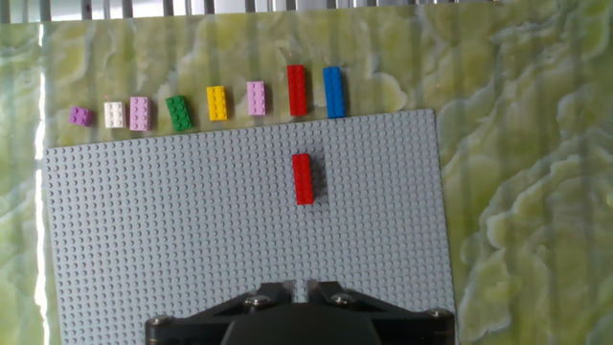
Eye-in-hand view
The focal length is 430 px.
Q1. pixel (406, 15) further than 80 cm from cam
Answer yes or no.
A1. No

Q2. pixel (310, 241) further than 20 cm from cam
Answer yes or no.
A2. Yes

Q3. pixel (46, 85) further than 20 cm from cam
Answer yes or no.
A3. Yes

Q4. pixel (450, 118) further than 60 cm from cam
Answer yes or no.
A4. No

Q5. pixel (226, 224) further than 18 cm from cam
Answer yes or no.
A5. Yes

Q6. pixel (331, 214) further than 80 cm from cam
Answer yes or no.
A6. No

